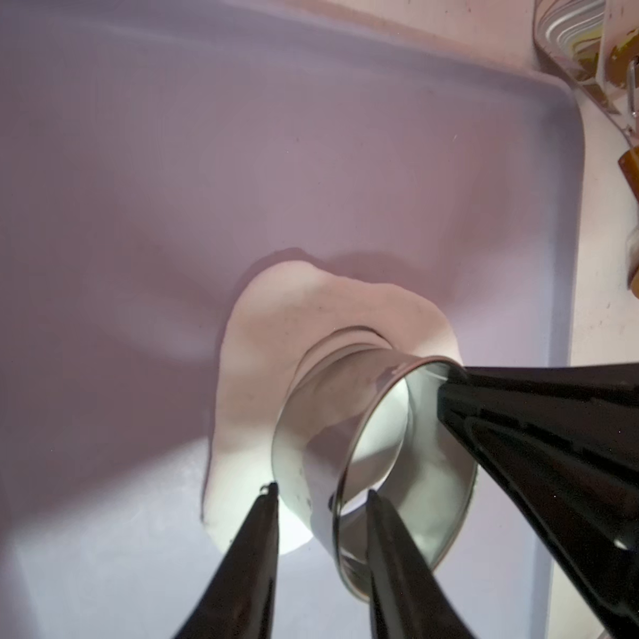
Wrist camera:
Reading the image from its left edge, does the dough near (305,316) come later than the wooden roller near (637,49)?
No
A caption banner slides in from one edge of the photo. From which edge, top or bottom, must it come to cover the cup near (305,432) before the wooden roller near (637,49)?
Bottom
If the image were mirrored left-to-right, which side would the wooden roller near (637,49) be on relative to the dough near (305,316), left or right?
Left
If you moved straight from the lens to each object at the same pace, which trip, to the dough near (305,316) or the wooden roller near (637,49), would be slower?
The wooden roller
Does the wooden roller near (637,49) miss out on being the less distant of it and the cup near (305,432) from the lens?
Yes
Reading the photo row by row from the bottom, which of the dough near (305,316) or the cup near (305,432) would you reach first?
The cup
